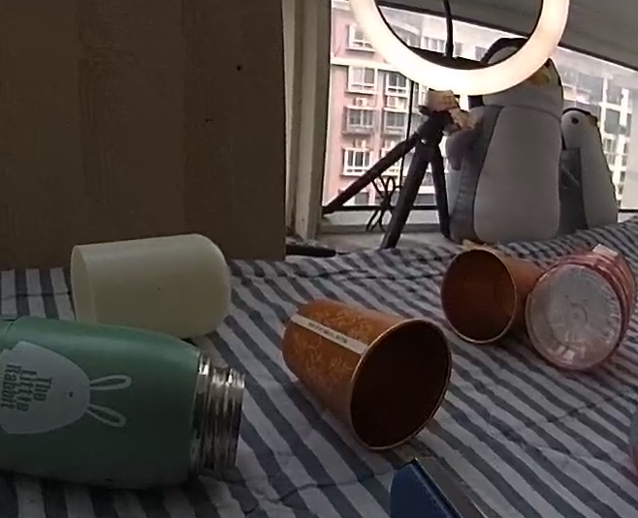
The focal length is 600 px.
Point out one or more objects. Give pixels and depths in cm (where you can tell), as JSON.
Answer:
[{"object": "wooden board", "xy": [17, 74], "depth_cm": 48.0}, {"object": "green flask", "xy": [90, 403], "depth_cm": 22.5}, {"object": "orange cup", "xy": [371, 374]}, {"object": "cream cup", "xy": [153, 285], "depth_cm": 36.5}]

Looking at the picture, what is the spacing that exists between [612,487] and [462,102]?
64.0 centimetres

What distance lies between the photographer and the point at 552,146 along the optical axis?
0.788m

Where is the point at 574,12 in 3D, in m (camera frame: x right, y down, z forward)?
(0.437, -0.385, 0.847)

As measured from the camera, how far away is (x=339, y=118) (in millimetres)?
764

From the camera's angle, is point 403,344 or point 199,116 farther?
point 199,116

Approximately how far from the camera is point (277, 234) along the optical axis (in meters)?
0.627

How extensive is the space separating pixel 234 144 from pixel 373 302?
0.699 feet

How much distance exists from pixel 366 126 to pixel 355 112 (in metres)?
0.026

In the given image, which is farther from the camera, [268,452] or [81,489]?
[268,452]

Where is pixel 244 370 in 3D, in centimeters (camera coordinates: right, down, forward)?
(-4.7, 7.2, 37.9)

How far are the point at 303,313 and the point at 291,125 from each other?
39.6 centimetres

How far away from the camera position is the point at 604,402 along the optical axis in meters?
0.385

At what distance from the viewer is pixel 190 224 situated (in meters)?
0.581

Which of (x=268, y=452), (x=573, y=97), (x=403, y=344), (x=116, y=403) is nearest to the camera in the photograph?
(x=116, y=403)

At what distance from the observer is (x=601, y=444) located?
0.330 metres

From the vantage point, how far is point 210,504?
0.250 metres

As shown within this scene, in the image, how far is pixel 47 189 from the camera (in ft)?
1.676
